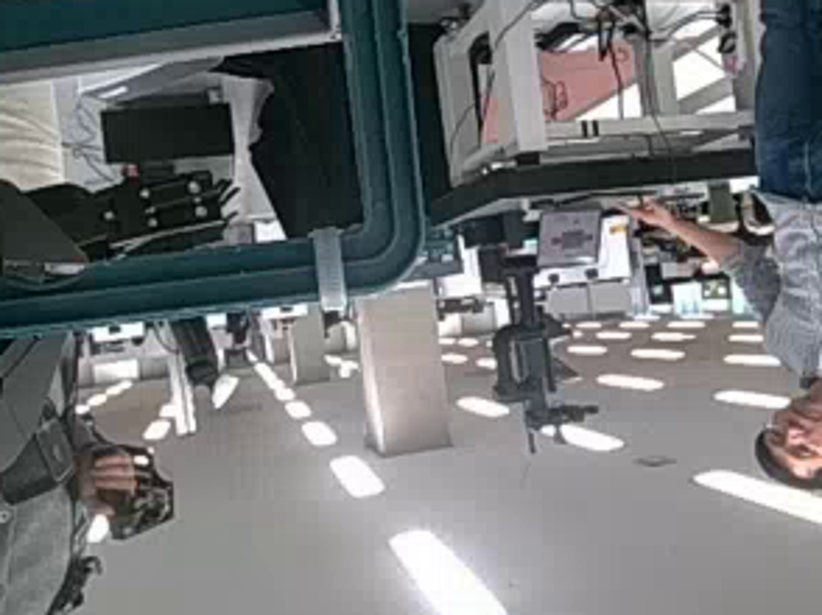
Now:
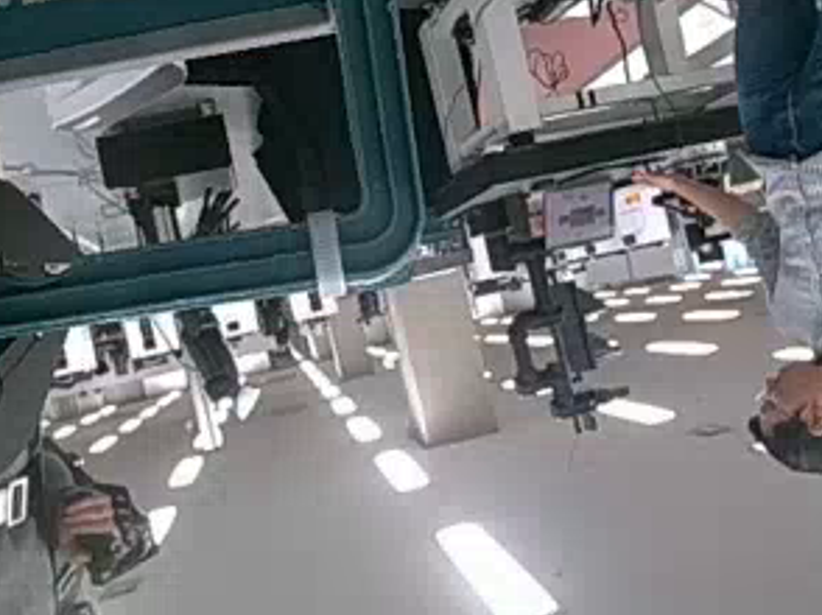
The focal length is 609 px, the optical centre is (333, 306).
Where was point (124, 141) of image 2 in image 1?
[128, 118]
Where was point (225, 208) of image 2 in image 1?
[224, 195]
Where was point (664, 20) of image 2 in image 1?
[660, 64]
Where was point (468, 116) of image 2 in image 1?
[473, 133]
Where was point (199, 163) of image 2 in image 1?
[202, 148]
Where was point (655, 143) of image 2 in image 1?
[652, 177]
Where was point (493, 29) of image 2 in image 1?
[512, 51]
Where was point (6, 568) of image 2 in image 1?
[36, 512]
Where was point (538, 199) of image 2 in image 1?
[534, 219]
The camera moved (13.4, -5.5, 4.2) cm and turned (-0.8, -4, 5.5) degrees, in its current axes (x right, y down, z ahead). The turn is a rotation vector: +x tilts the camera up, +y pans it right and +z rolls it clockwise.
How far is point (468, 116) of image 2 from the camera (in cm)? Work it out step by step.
Same point in image 1: (473, 133)
Lens distortion: small
Corrected for the turn = (473, 133) rotated by (0.8, 4, -5.5) degrees = (501, 106)
Parallax in x = 501 - 468 = 33 px
Pixels from centre = 501 - 333 = 168 px
Depth = (focal length * move right - pixels from centre * move ahead) / parallax = (609 * 13.4 - 168 * 4.2) / 33 = (8160.6 - 705.6) / 33 = 7455 / 33 = 225.9 cm
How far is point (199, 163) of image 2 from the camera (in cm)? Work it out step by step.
Same point in image 1: (202, 148)
Lens distortion: small
Corrected for the turn = (202, 148) rotated by (0.8, 4, -5.5) degrees = (231, 152)
Parallax in x = 231 - 199 = 32 px
Pixels from centre = 231 - 333 = -102 px
Depth = (focal length * move right - pixels from centre * move ahead) / parallax = (609 * 13.4 - (-102) * 4.2) / 32 = (8160.6 - (-428.4)) / 32 = 8589 / 32 = 268.4 cm
